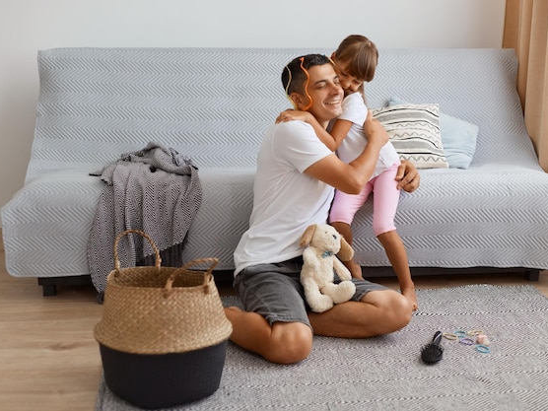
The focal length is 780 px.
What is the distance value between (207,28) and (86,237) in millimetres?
1358

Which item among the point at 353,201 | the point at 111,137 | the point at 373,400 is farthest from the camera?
the point at 111,137

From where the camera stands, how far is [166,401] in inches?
73.1

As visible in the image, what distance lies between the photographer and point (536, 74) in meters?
3.24

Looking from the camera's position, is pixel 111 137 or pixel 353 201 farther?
pixel 111 137

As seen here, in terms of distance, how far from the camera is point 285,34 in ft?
11.9

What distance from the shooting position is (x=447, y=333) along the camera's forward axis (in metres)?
2.36

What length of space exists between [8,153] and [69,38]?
59 cm

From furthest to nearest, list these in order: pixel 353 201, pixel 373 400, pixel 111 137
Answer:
1. pixel 111 137
2. pixel 353 201
3. pixel 373 400

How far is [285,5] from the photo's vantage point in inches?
141

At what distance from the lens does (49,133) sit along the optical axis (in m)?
3.12

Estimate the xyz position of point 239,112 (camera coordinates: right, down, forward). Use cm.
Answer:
(-14, -38, 322)

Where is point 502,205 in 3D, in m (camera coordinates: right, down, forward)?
(0.82, 0.00, 2.77)

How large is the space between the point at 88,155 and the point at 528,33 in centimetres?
195

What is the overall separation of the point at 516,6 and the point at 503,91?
49 cm

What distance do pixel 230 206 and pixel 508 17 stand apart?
1.85 meters

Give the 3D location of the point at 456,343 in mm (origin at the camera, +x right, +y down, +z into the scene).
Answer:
(542, 409, 2298)

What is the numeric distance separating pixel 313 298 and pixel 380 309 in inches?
7.8

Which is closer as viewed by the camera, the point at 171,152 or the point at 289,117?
the point at 289,117

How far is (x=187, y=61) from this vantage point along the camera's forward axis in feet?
10.7

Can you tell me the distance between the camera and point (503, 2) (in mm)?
3719

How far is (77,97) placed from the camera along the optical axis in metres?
3.16

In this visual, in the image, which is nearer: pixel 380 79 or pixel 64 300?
pixel 64 300
